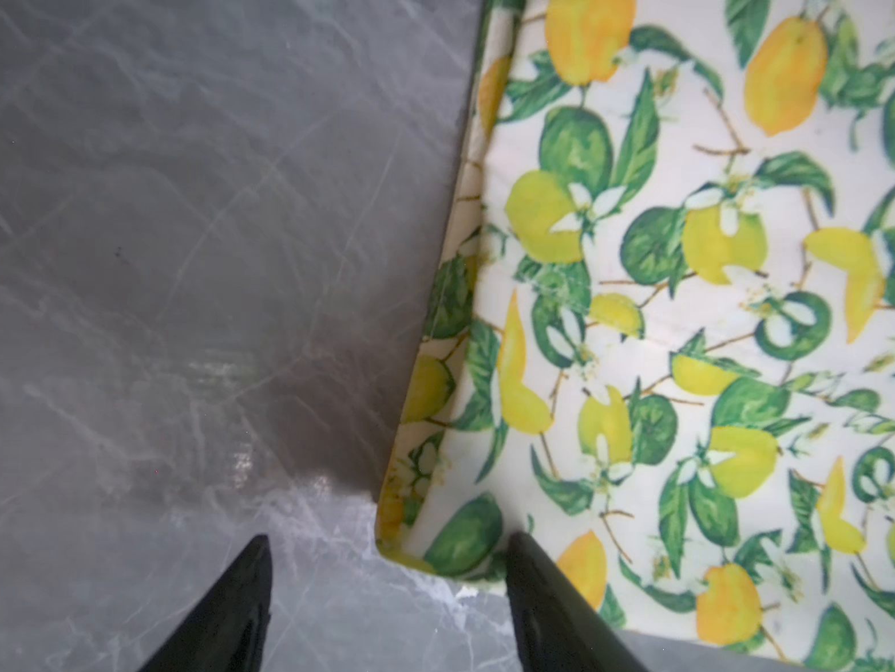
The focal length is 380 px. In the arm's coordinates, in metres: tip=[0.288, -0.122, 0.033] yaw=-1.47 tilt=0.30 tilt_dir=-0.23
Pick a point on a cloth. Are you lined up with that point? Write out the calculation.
Cloth: pixel (682, 392)
Going straight down, the gripper lands at: (389, 559)
Offset right in the image ≈ 0.088 m
Offset up in the image ≈ 0.031 m
Image right, in the arm's axes = (cos(yaw), sin(yaw)) = (cos(-1.47), sin(-1.47)) = (0.101, -0.995)
Image up, in the arm's axes = (-sin(yaw), cos(yaw)) = (0.995, 0.101)
Move = offset right × image right + offset up × image up = 0.088 × (0.101, -0.995) + 0.031 × (0.995, 0.101) = (0.040, -0.084) m
Goal = tip + move = (0.288, -0.122) + (0.040, -0.084) = (0.328, -0.206) m
Distance to move = √(0.040² + (-0.084)²) = 0.093 m
Lined up (within 0.02 m)? 0.093 ≥ 0.02, so no
